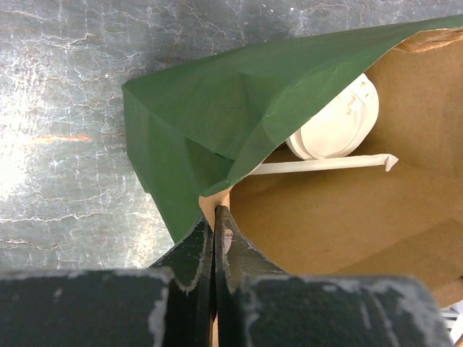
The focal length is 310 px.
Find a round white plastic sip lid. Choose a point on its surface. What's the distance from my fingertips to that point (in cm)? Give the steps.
Where the fingertips would meet: at (215, 213), depth ≈ 14.9 cm
Round white plastic sip lid: at (332, 134), depth ≈ 27.6 cm
Ahead = object depth - fingertip depth = 27.6 - 14.9 = 12.7 cm
Right of the fingertips ≈ 10.2 cm
Down from the fingertips ≈ -5.5 cm
Total distance = √(ahead² + right² + down²) = √(12.7² + 10.2² + (-5.5)²) = 17.2 cm
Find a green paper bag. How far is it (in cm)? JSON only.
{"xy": [422, 220], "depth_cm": 22.4}
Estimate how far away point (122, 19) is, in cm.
29.4
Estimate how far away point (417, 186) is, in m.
0.254
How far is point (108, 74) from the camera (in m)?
0.304
